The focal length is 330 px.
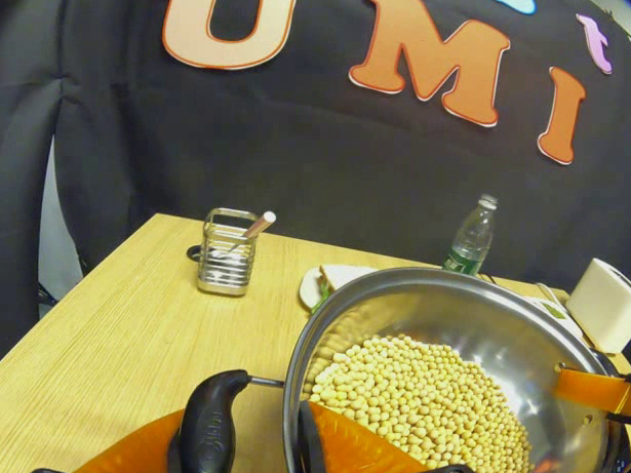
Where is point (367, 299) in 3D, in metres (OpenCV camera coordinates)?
(0.038, 0.049, 0.224)

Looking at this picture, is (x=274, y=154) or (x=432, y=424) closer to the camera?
(x=432, y=424)

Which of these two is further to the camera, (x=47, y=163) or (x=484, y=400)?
(x=47, y=163)

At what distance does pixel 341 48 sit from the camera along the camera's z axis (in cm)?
54.1

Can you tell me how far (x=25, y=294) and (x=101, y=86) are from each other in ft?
1.910

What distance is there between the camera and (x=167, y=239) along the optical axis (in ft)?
1.732

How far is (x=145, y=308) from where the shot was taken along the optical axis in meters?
0.349

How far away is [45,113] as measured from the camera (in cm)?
46.4

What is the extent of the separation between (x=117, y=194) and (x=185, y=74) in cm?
36.3

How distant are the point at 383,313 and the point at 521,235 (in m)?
0.701

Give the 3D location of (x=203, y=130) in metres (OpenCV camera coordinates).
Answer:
(-0.216, -0.247, 0.605)

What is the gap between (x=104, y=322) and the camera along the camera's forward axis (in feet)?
0.984

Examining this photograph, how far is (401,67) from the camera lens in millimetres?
562

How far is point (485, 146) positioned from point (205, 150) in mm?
612

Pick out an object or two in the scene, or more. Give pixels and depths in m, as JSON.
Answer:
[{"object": "wooden table", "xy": [103, 368], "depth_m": 0.241}]

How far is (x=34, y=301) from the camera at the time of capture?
0.555 metres

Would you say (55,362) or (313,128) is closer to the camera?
(55,362)

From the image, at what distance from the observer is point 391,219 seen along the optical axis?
2.342 ft
